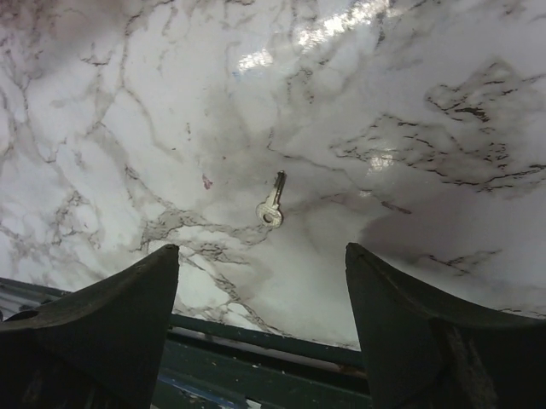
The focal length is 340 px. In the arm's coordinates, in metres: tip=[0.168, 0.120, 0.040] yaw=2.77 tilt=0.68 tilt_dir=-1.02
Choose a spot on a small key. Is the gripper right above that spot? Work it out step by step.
Small key: pixel (268, 212)
Going straight down, the gripper lands at: (292, 223)
Gap right in the picture: about -0.015 m
Gap up in the picture: about 0.003 m
Picture right, in the arm's axes = (cos(yaw), sin(yaw)) = (cos(2.77), sin(2.77)) = (-0.932, 0.363)
Picture up, in the arm's axes = (-sin(yaw), cos(yaw)) = (-0.363, -0.932)
Move = gap right * picture right + gap up * picture up = -0.015 * (-0.932, 0.363) + 0.003 * (-0.363, -0.932) = (0.013, -0.008) m
New position = tip + move = (0.168, 0.120) + (0.013, -0.008) = (0.181, 0.112) m
Distance to move = sqrt(0.013^2 + (-0.008)^2) = 0.015 m
Lined up (within 0.02 m)? 0.015 < 0.02, so yes
